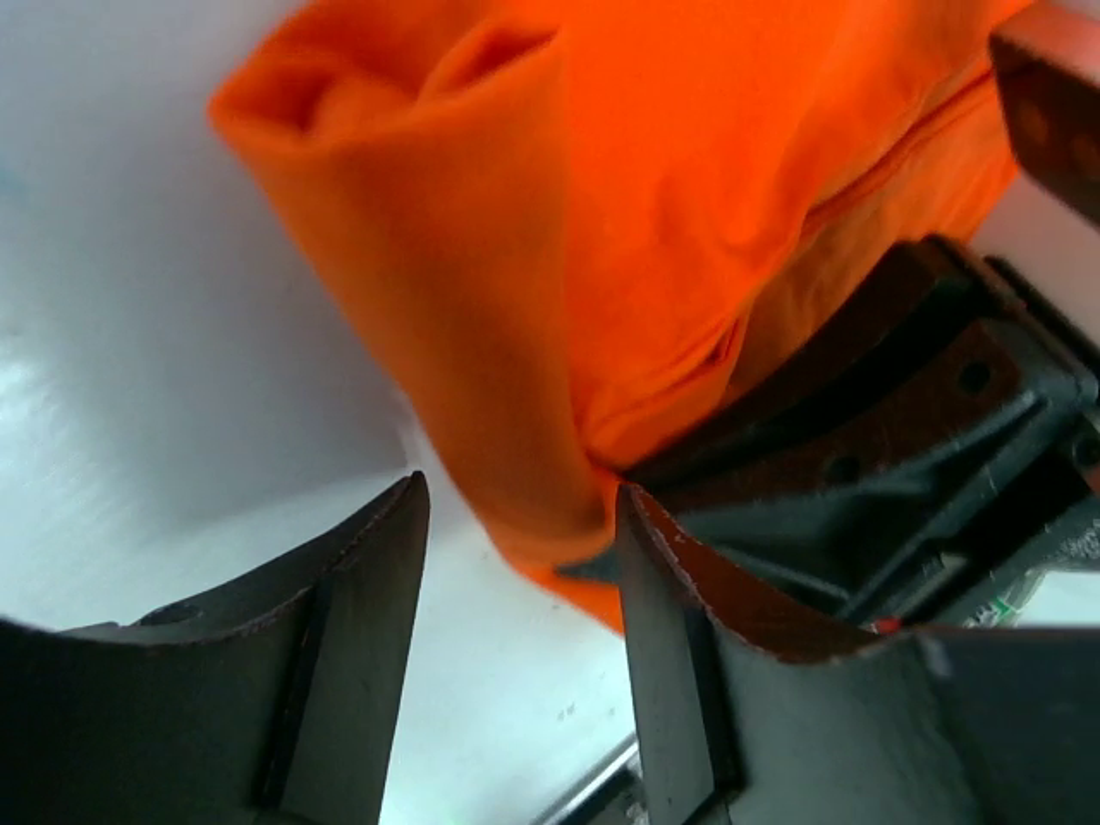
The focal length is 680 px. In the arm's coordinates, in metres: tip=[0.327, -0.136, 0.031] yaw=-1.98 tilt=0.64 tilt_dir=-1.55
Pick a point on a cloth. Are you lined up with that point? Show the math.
Cloth: pixel (581, 213)
Going straight down, the gripper lands at: (520, 496)
Gap right in the image ≈ 0.023 m
Gap up in the image ≈ 0.056 m
Image right, in the arm's axes = (cos(yaw), sin(yaw)) = (cos(-1.98), sin(-1.98)) = (-0.398, -0.917)
Image up, in the arm's axes = (-sin(yaw), cos(yaw)) = (0.917, -0.398)
Move = gap right * image right + gap up * image up = 0.023 * (-0.398, -0.917) + 0.056 * (0.917, -0.398) = (0.042, -0.043) m
Target = tip + move = (0.327, -0.136) + (0.042, -0.043) = (0.369, -0.179) m
Distance to move = sqrt(0.042^2 + (-0.043)^2) = 0.060 m
Lined up (within 0.02 m)? 0.060 >= 0.02, so no
